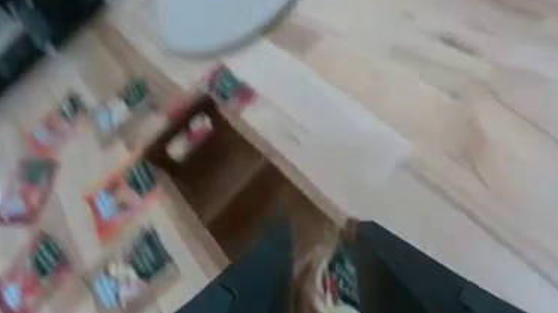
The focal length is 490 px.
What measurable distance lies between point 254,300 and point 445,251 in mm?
250

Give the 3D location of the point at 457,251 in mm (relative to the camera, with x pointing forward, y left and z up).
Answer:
(290, -107, -57)

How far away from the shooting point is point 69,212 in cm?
47.3

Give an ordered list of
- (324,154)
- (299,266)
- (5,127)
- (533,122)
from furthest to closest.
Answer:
(5,127) → (324,154) → (533,122) → (299,266)

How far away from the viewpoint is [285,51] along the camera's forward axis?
0.449 metres

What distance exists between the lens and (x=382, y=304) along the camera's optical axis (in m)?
0.086

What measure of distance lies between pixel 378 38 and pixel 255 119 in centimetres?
12.4

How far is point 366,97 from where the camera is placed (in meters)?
0.378

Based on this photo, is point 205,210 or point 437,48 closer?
point 205,210

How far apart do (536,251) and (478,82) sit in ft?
0.414

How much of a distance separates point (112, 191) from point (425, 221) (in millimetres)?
291

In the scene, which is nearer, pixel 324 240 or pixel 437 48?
pixel 324 240

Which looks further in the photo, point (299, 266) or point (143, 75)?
point (143, 75)

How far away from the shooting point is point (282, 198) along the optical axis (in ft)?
1.160

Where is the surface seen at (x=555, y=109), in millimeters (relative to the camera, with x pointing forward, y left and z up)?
(305, -175, 30)

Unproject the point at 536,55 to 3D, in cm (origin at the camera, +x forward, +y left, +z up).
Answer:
(33.0, -17.6, 6.9)

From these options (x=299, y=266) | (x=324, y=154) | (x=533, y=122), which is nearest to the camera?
(x=299, y=266)

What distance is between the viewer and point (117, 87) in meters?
0.546

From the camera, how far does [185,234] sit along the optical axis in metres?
0.392

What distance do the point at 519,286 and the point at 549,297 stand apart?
1.5cm

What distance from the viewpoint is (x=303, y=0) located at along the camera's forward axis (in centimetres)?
47.2

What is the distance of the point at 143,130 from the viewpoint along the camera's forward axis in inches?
19.12

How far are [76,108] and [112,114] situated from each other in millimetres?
68
